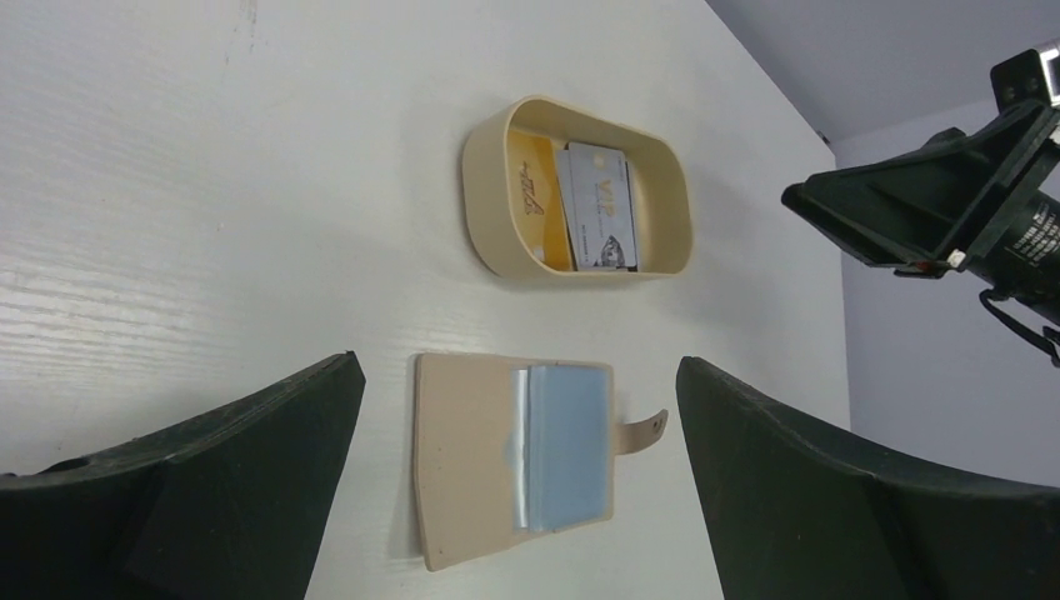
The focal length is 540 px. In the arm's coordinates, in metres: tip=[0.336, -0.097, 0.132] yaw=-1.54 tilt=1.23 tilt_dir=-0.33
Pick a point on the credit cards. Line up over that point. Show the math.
Credit cards: pixel (581, 206)
Spot straight below the gripper: (324, 380)
Gap right in the picture: about 0.161 m
Gap up in the picture: about 0.122 m
Picture right, in the arm's axes = (cos(yaw), sin(yaw)) = (cos(-1.54), sin(-1.54)) = (0.031, -1.000)
Picture up, in the arm's axes = (-sin(yaw), cos(yaw)) = (1.000, 0.031)
Move = gap right * picture right + gap up * picture up = 0.161 * (0.031, -1.000) + 0.122 * (1.000, 0.031) = (0.127, -0.157) m
Goal = tip + move = (0.336, -0.097) + (0.127, -0.157) = (0.463, -0.254) m
Distance to move = sqrt(0.127^2 + (-0.157)^2) = 0.202 m
Already lined up (within 0.02 m)? 0.202 >= 0.02, so no
